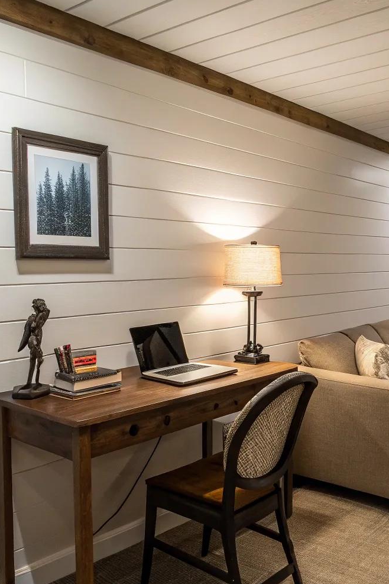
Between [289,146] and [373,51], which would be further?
[289,146]

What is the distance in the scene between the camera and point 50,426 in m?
1.98

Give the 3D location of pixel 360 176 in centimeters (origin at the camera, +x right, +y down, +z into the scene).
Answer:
(123, -85, 432)

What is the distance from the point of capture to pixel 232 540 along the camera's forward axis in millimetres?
2007

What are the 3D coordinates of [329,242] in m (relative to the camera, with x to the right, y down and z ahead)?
(0.93, -0.34, 4.03)

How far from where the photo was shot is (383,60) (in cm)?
283

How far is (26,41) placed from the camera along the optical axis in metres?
2.32

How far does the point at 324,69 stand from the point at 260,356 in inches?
58.7

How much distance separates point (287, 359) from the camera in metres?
3.69

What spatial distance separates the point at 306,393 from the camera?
219cm

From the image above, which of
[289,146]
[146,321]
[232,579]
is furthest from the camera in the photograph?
[289,146]

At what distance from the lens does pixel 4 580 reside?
2.22 m

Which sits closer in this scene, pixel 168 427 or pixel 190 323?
pixel 168 427

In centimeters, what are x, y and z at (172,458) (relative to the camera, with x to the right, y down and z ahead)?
(-11, 85, 298)

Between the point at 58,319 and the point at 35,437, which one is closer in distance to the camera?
the point at 35,437

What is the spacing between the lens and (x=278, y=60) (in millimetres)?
2881

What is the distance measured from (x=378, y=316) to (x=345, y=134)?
1481 millimetres

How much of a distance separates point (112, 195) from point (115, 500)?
138cm

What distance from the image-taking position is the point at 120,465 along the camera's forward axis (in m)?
2.70

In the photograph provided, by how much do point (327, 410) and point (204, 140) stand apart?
1.59 metres

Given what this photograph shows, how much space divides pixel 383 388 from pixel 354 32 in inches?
66.8

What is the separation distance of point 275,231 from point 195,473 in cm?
172

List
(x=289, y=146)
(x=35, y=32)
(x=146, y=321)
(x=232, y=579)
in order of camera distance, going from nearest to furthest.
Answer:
(x=232, y=579), (x=35, y=32), (x=146, y=321), (x=289, y=146)
